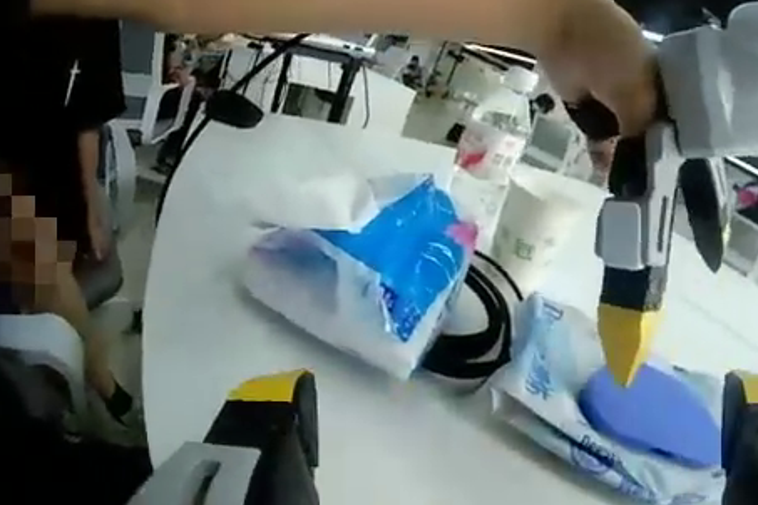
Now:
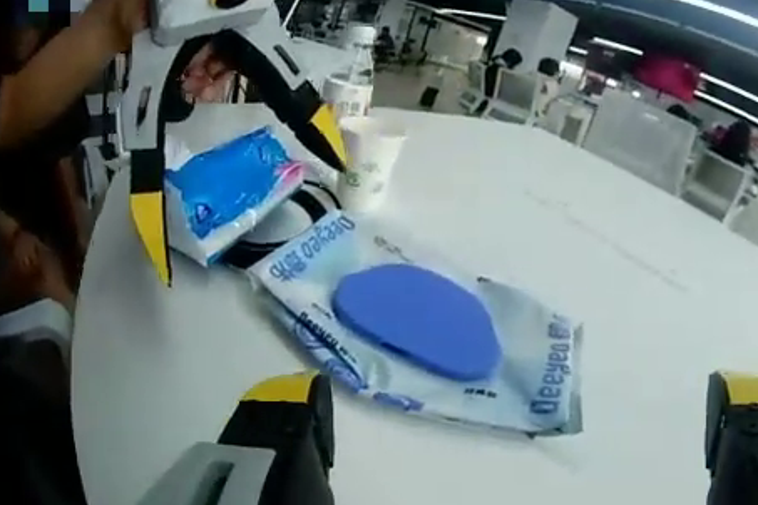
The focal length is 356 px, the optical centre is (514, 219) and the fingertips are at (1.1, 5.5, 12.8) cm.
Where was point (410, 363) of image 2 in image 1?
[672, 462]
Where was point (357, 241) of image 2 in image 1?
[571, 334]
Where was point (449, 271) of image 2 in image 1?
[656, 363]
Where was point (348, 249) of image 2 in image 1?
[568, 345]
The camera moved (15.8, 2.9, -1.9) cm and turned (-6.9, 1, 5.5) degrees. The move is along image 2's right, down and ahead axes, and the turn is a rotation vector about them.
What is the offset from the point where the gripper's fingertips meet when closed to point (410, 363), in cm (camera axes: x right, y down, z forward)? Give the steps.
Match in image 1: (672, 462)
Lens distortion: too large to triangulate
Depth ≈ 18.9 cm
Right of the camera ≈ -6.1 cm
Down from the camera ≈ 8.4 cm
From the fingertips = (right, down, depth) - fingertips = (-6.1, 8.4, 18.9) - (1.1, 5.5, 12.8) = (-7.2, 2.9, 6.1) cm
Between the fingers? no
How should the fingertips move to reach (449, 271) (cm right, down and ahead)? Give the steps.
Match in image 1: (656, 363)
Lens distortion: too large to triangulate
Depth ≈ 26.9 cm
Right of the camera ≈ -5.1 cm
Down from the camera ≈ 4.0 cm
From the fingertips = (right, down, depth) - fingertips = (-5.1, 4.0, 26.9) - (1.1, 5.5, 12.8) = (-6.2, -1.5, 14.1) cm
Between the fingers? no
